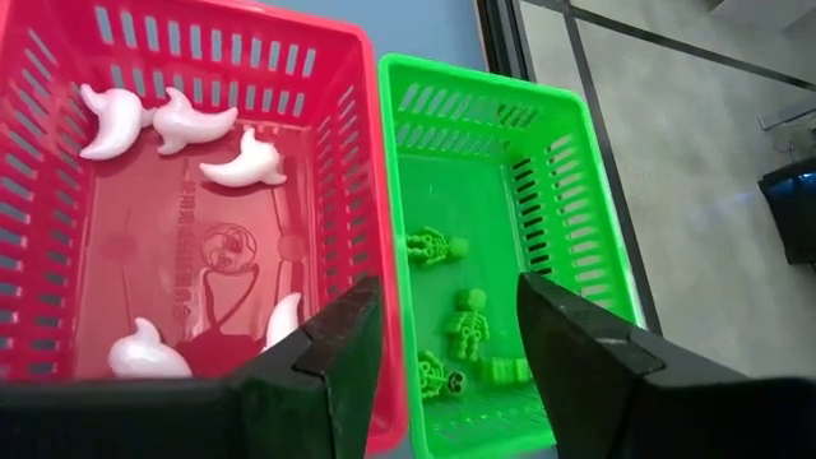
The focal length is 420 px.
[INFO] hand lateral shift for the green basket at (497,179): 4.2 cm right.
[INFO] camera depth of the red basket at (131,241): 15.6 cm.
[INFO] the green basket at (497,179) along-axis offset from the jaw tips: 13.5 cm.
[INFO] L/R offset from the jaws to the red basket at (131,241): 11.4 cm left.
